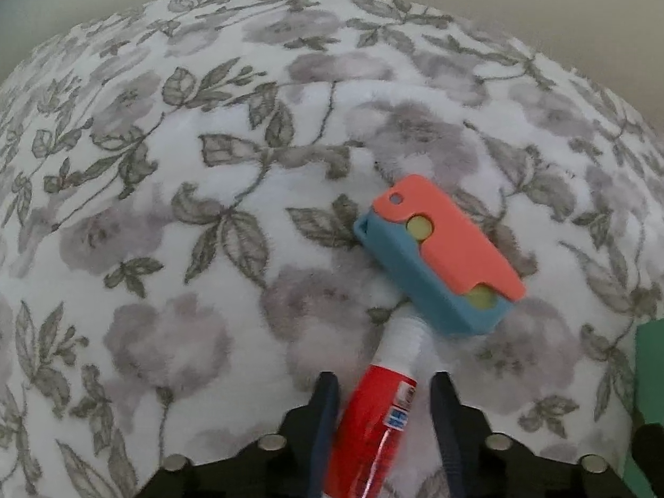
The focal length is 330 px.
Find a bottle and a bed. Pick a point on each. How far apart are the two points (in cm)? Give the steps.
Bottle: at (369, 438), depth ≈ 10.2 cm
Bed: at (181, 263), depth ≈ 12.8 cm
Difference across the image ≈ 10.7 cm
Depth difference = 12.8 - 10.2 = 2.6 cm
Straight-line distance = √(difference across the image² + depth difference²) = √(10.7² + 2.6²) = 11.0 cm
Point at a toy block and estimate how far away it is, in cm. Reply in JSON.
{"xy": [436, 263], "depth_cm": 12.4}
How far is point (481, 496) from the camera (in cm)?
6.3
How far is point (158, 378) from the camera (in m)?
0.114
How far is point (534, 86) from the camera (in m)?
0.194
